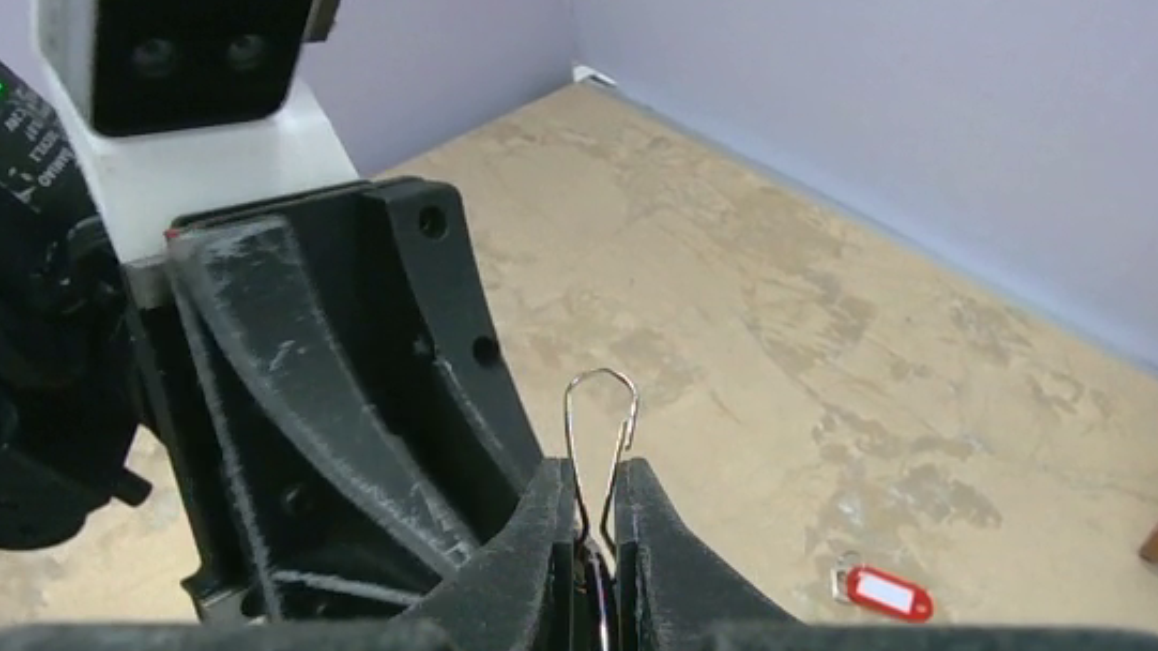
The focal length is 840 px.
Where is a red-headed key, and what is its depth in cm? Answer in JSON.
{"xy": [885, 596], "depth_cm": 47.1}
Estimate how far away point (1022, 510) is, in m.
0.51
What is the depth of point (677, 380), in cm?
59.6
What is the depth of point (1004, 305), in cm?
63.7
